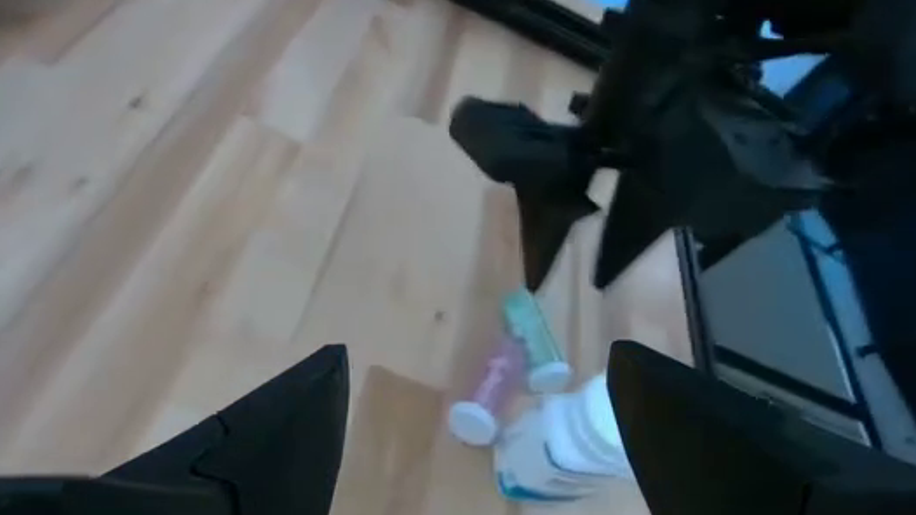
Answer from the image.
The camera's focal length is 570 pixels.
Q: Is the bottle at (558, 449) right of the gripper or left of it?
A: Right
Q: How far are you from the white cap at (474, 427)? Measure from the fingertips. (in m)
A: 0.204 metres
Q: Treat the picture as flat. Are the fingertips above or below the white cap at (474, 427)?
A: Above
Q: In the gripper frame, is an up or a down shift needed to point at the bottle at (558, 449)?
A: Down
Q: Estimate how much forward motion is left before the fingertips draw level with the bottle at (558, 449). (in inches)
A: 4.5 inches
